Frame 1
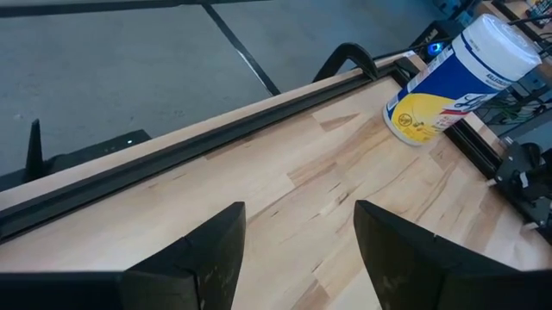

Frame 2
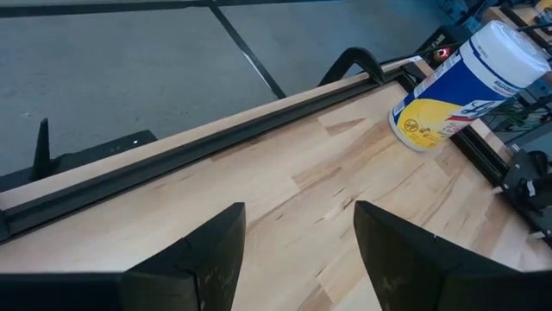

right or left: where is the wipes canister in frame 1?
right
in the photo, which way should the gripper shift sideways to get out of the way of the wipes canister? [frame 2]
left
